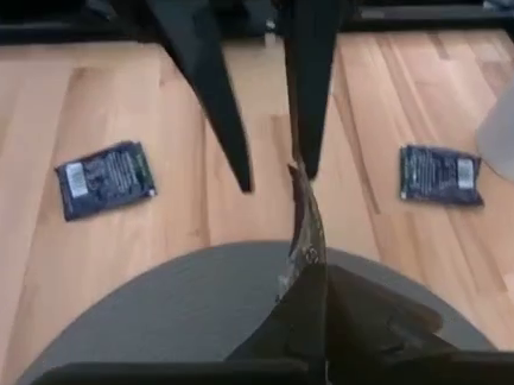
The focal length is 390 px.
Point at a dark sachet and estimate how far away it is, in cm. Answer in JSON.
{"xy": [106, 180], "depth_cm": 32.4}
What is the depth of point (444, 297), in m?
0.297
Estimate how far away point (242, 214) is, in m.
0.325
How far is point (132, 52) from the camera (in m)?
0.426
